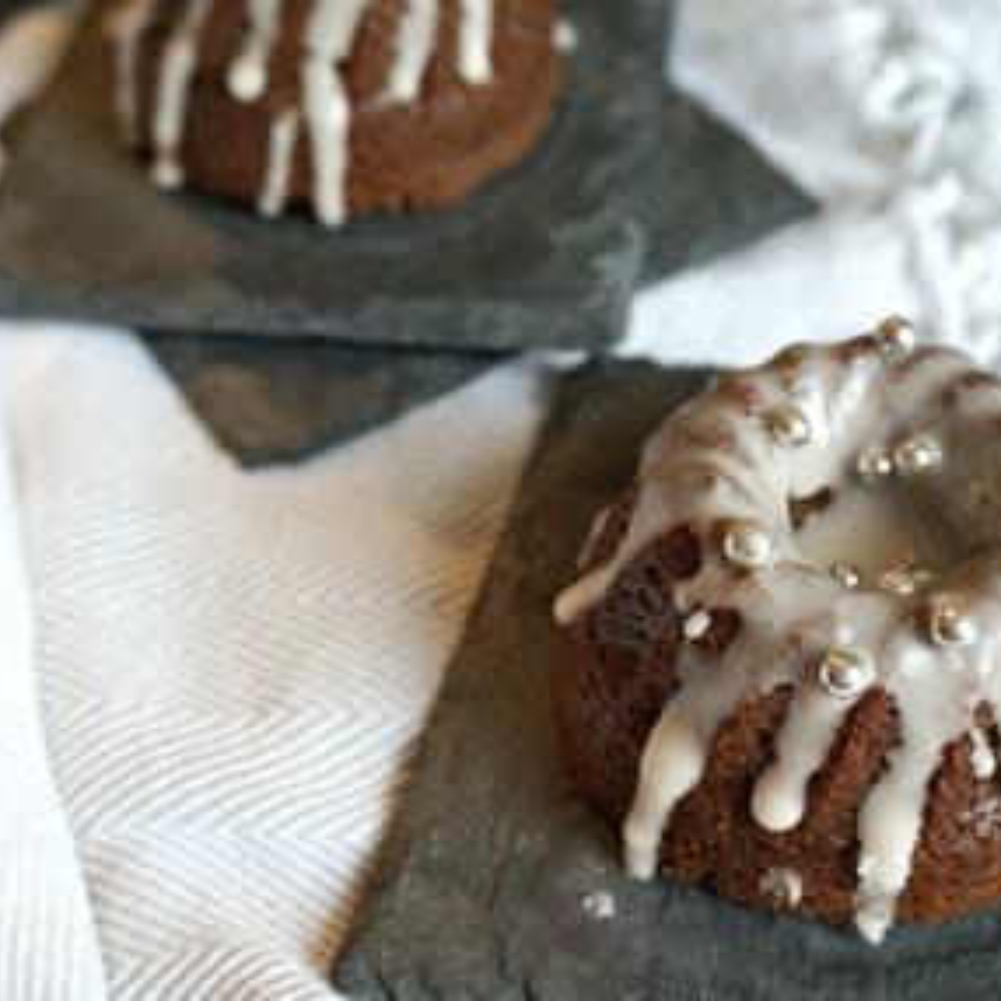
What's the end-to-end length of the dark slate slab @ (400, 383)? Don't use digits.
thirteen centimetres
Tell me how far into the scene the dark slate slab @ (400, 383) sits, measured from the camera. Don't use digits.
seventy-one centimetres
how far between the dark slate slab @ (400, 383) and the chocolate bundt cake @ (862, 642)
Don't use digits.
seventeen centimetres
